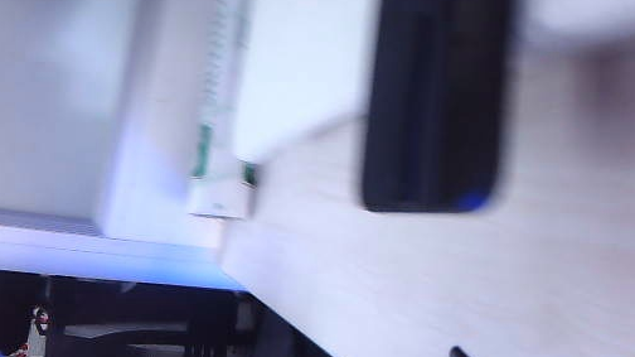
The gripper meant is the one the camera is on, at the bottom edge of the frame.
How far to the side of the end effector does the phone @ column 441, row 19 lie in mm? It comes to 60 millimetres to the right.
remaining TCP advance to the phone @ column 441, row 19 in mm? Looks like 125 millimetres.
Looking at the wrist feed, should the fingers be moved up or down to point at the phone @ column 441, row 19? Up from the camera's view.
